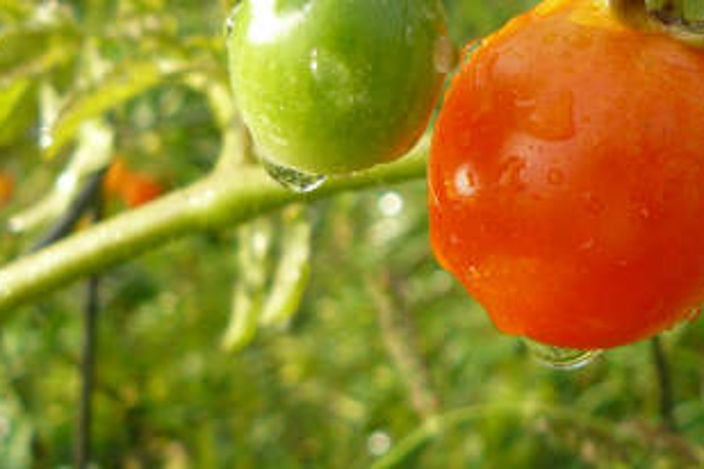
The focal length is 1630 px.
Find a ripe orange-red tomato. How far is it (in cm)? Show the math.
Pixel: (593, 178)
Opposite edges: (506, 328), (670, 37)
Apparent size = √((670 − 506)² + (328 − 37)²) = 334 px
True size ≈ 2.8 cm
Depth = focal length × true size / apparent size = 1630 × 2.8 / 334 = 13.7 cm
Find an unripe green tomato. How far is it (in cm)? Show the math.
Pixel: (336, 67)
Opposite edges: (233, 92), (447, 37)
Apparent size = √((447 − 233)² + (92 − 37)²) = 221 px
True size ≈ 1.8 cm
Depth = focal length × true size / apparent size = 1630 × 1.8 / 221 = 13.3 cm
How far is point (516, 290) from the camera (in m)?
0.14
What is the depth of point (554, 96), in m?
0.13
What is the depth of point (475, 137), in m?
0.14
